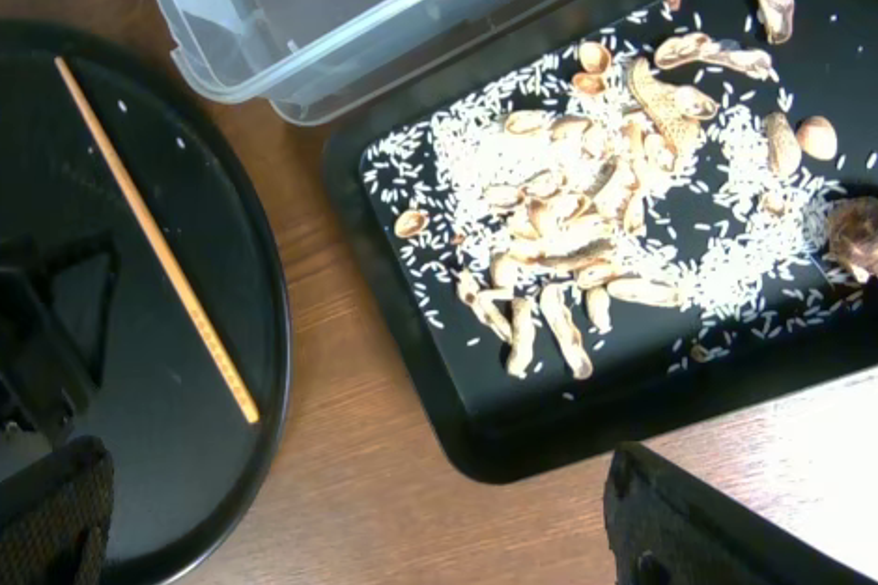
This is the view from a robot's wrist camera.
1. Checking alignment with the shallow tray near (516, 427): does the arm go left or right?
right
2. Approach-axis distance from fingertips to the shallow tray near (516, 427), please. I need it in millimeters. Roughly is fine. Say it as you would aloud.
one hundred seventy-seven millimetres
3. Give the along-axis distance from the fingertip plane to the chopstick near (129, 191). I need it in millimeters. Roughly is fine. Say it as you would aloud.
two hundred sixty-two millimetres
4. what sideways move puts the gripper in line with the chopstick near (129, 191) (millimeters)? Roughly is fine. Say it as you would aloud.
one hundred thirty-three millimetres left
